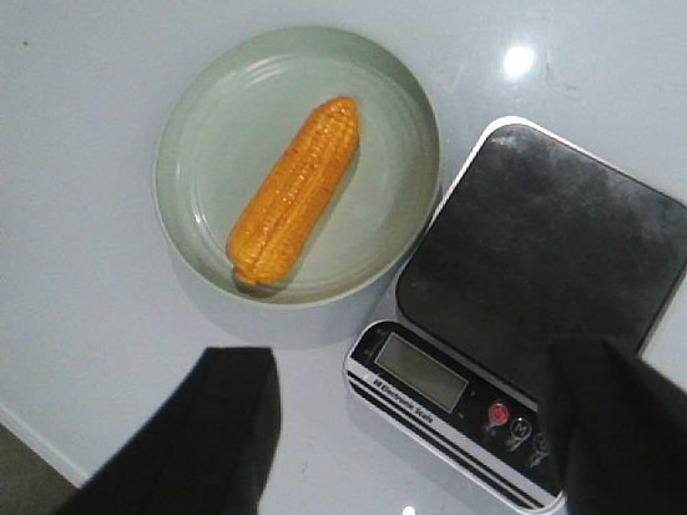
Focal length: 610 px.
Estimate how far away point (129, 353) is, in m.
0.417
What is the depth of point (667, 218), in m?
0.356
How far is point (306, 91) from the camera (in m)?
0.440
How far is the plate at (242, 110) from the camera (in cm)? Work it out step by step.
Real size ~ 19.4 cm
Opposite edges: (196, 270), (402, 64)
Apparent size = sqrt((402 - 196)**2 + (270 - 64)**2) = 291 px
Distance = focal length * real size / apparent size = 610 * 19.4 / 291 = 40.7 cm
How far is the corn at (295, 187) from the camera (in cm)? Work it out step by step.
Real size ~ 13.6 cm
Opposite edges: (242, 282), (348, 97)
Apparent size = sqrt((348 - 242)**2 + (282 - 97)**2) = 213 px
Distance = focal length * real size / apparent size = 610 * 13.6 / 213 = 38.9 cm
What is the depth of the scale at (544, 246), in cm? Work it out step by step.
Real size ~ 19.7 cm
Opposite edges: (440, 456), (599, 160)
Apparent size = sqrt((599 - 440)**2 + (456 - 160)**2) = 336 px
Distance = focal length * real size / apparent size = 610 * 19.7 / 336 = 35.8 cm
